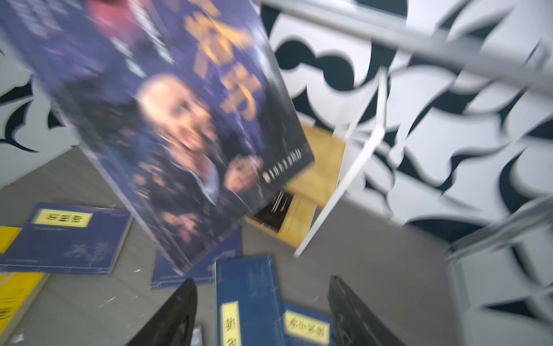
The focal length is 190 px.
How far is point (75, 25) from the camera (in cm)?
11.7
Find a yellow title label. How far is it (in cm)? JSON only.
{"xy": [312, 329], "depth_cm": 38.5}
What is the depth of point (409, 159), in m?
0.52
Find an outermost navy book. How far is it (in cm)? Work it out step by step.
Location: (70, 238)
Endpoints: (64, 272), (66, 204)
Span in the image = sqrt((66 - 64)**2 + (272 - 204)**2) = 68 px
Physical span ~ 14.1 cm
Distance from the camera = focal length * physical span / span in the image = 190 * 14.1 / 68 = 39.4 cm
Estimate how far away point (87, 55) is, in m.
0.12
